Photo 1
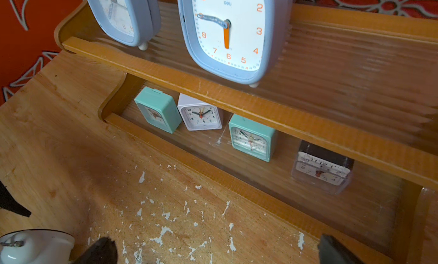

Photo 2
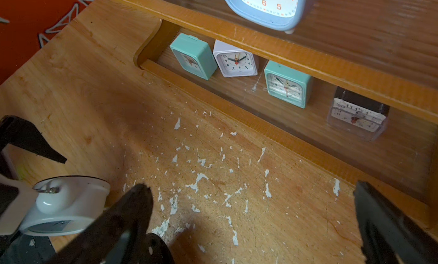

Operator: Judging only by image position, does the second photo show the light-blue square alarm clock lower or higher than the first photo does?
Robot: higher
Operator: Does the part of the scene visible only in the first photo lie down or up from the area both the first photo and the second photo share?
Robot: up
